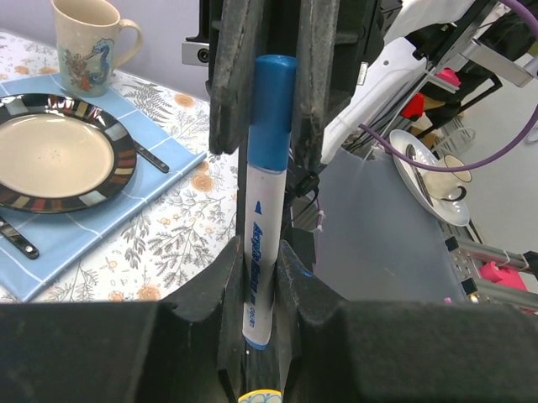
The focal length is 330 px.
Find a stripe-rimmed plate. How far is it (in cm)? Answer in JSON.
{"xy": [68, 154], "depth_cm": 48.1}
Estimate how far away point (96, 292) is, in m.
0.398
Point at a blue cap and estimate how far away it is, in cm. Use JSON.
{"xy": [270, 130], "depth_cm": 8.9}
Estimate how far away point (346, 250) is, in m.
0.624
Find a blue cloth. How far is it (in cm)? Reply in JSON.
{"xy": [62, 237], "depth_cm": 41.6}
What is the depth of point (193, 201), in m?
0.541
